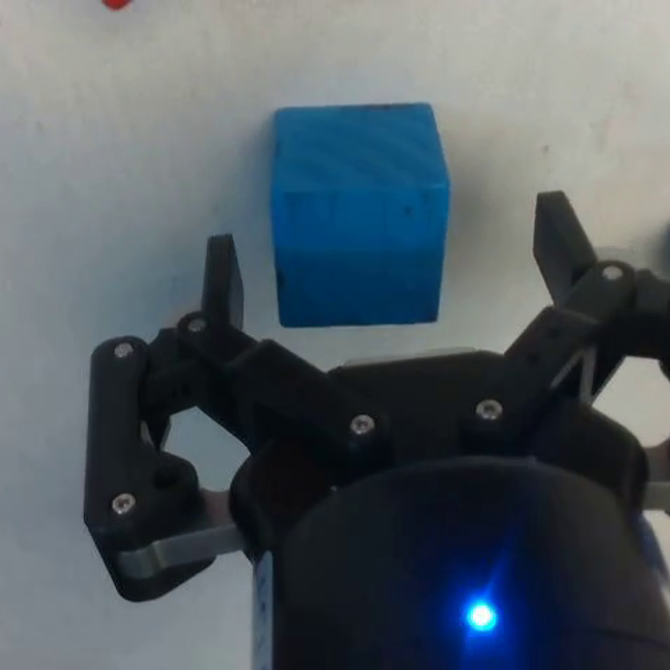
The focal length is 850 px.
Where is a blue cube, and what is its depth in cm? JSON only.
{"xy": [359, 212], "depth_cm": 23.5}
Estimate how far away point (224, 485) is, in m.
0.40
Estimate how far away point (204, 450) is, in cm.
38.0
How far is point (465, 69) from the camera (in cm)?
25.9
